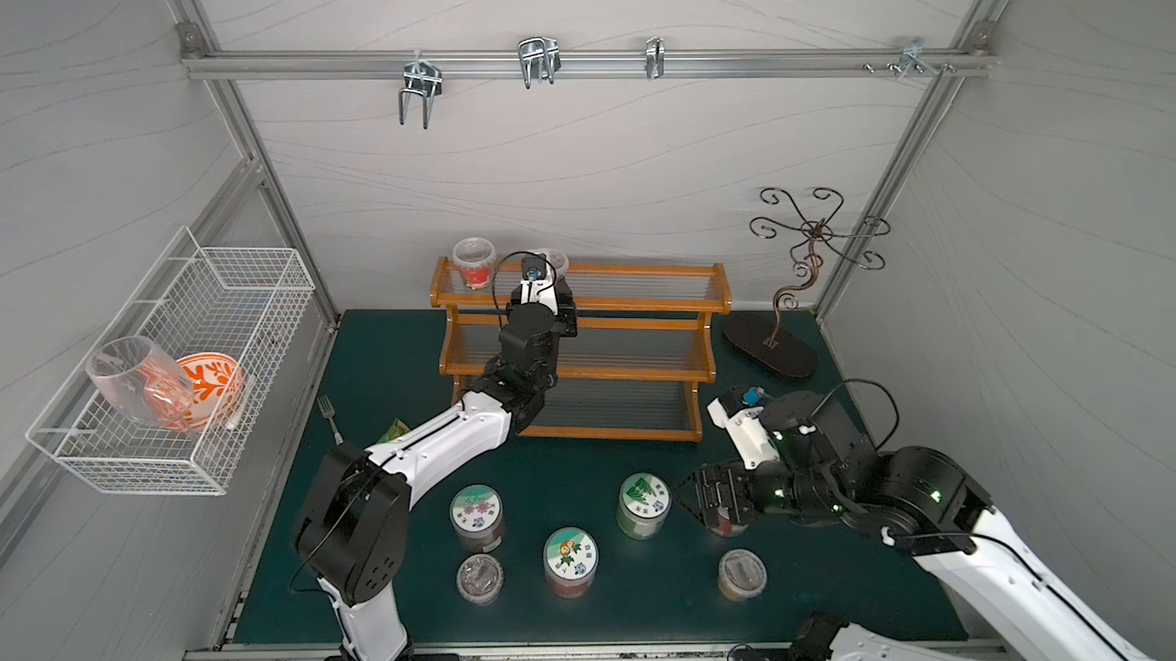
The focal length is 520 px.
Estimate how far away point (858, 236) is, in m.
1.098
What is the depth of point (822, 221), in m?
0.921
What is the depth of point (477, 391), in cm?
64.5
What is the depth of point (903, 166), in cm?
96.5
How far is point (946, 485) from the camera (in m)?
0.425
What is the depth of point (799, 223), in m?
0.946
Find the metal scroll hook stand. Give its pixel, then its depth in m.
(806, 256), 0.862 m
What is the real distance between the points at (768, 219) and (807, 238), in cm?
7.8
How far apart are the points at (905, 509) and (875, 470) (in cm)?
6.4
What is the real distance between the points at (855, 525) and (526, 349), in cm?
37.7
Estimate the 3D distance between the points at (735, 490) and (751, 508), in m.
0.030
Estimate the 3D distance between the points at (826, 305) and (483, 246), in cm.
85.8
